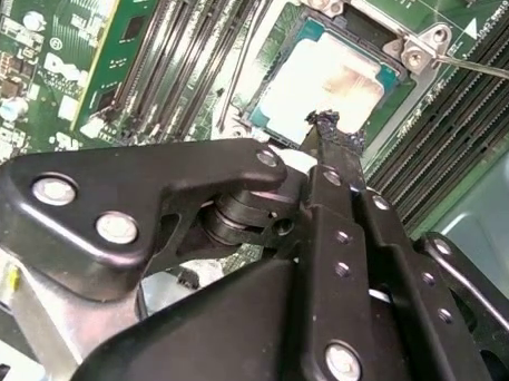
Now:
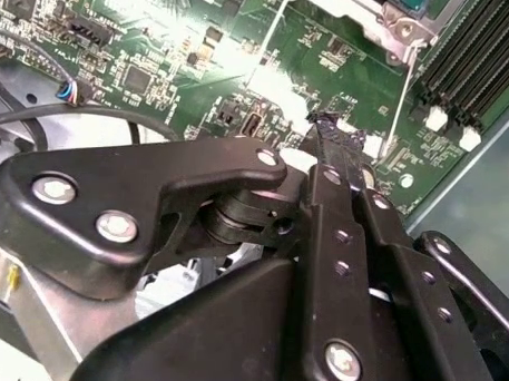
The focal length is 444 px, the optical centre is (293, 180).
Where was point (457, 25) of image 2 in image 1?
[371, 172]
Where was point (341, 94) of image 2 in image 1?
hidden
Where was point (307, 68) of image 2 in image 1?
hidden
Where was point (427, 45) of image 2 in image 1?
hidden
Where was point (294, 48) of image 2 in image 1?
hidden
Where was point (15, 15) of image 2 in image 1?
out of view
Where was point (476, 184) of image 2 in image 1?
hidden
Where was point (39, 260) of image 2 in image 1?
on the gripper
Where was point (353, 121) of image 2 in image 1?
hidden
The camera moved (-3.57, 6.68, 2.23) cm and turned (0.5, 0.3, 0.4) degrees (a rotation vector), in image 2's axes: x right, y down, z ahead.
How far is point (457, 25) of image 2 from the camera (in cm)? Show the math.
Same point in image 1: (371, 172)
Lens distortion: small
Corrected for the turn = (371, 172) rotated by (-0.5, -0.3, -0.4) degrees = (369, 175)
Disparity in y = 175 - 25 = 150 px
Pixels from centre = 175 - 180 = -5 px
Depth = (focal length * move down - pixels from centre * move ahead) / disparity = (444 * 6.68 - (-5) * 2.23) / 150 = (2965.92 - (-11.15)) / 150 = 2977.07 / 150 = 19.8 cm
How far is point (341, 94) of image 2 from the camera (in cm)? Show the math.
Same point in image 1: hidden, so can't triangulate
Estimated depth: about 21.6 cm
